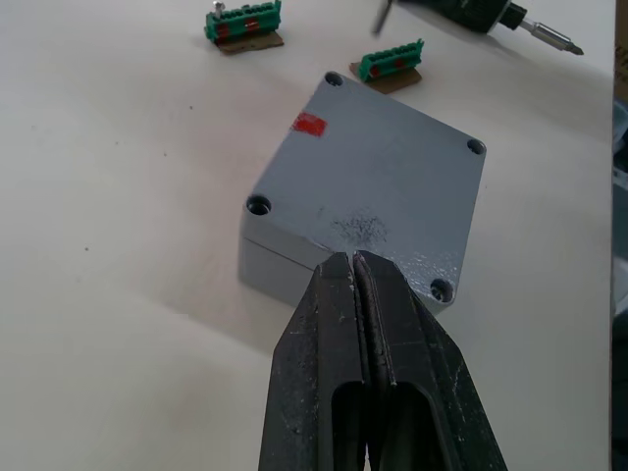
What's the range from the camera to the grey lid at (378, 187)? Report lengths in cm.
Approximately 13.1 centimetres
Which is farther out, the spot at pixel (425, 265) or the spot at pixel (134, 305)?
The spot at pixel (134, 305)
Measure the spot at pixel (295, 273) to the grey lid at (378, 187), straight line. Report lengths in cm.
Approximately 4.1 centimetres
Guess how far the spot at pixel (295, 273) is from the lens. Report lengths in cm.
Approximately 13.7 centimetres
am i right that the spot at pixel (326, 281) is further from camera than the spot at pixel (382, 209)
Reply YES or NO.
NO
The spot at pixel (425, 265) and the spot at pixel (332, 140): distance? Report lengths in cm.
Approximately 5.4 centimetres
I want to know how far the spot at pixel (303, 117) is from the spot at pixel (134, 305). Report lengths in cm.
Approximately 9.6 centimetres
How far from the spot at pixel (326, 281) is the spot at pixel (382, 209)? Report lengths in cm.
Approximately 5.7 centimetres
